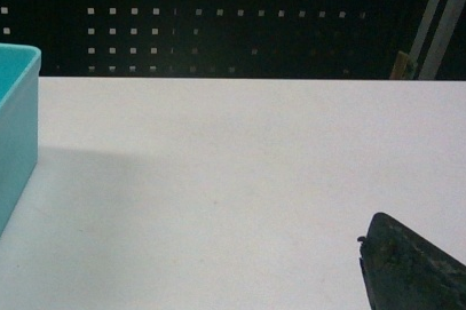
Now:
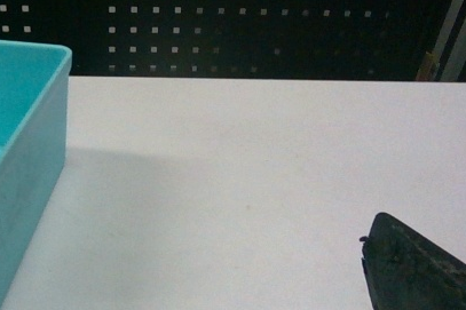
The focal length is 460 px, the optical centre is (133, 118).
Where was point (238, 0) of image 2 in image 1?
[216, 1]
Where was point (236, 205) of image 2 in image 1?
[205, 201]
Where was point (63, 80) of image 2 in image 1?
[32, 80]
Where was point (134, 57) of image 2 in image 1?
[114, 58]
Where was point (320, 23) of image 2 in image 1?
[295, 24]
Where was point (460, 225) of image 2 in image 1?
[420, 217]
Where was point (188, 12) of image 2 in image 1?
[166, 13]
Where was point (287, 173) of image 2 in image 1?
[256, 169]
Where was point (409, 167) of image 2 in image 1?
[374, 162]
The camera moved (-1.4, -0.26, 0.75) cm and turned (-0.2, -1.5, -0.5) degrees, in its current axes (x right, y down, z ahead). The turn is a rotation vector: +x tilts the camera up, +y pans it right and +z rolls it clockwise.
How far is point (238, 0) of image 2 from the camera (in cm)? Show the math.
Same point in image 1: (216, 1)
Lens distortion: small
With the camera's turn undone = (216, 1) rotated by (0.2, 1.5, 0.5) degrees = (230, -1)
Disparity in x = 230 − 238 = -8 px, too small to triangulate
Depth by eye ≈ 77.0 cm
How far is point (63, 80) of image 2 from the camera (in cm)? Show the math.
Same point in image 1: (32, 80)
Lens distortion: small
With the camera's turn undone = (32, 80) rotated by (0.2, 1.5, 0.5) degrees = (45, 78)
Disparity in x = 45 − 63 = -18 px
Pixels from centre = 45 − 133 = -88 px
Depth = (focal length × move right − pixels from centre × move ahead) / disparity = (460 × (-1.4) − (-88) × 0.75) / (-18) = (-644 − (-66)) / (-18) = -578 / (-18) = 32.1 cm
